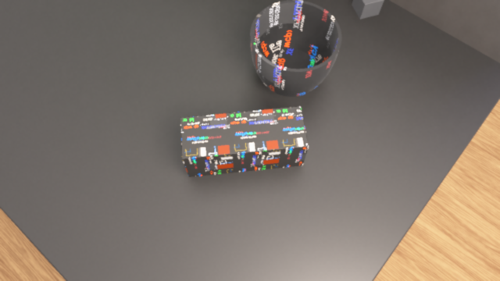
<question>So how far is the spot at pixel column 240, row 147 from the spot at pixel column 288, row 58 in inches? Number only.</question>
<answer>8.7</answer>
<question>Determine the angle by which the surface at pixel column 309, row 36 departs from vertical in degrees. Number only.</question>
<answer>14</answer>
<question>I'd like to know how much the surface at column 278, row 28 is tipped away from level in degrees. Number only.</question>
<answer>80</answer>
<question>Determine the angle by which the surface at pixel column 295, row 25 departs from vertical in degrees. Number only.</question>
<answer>9</answer>
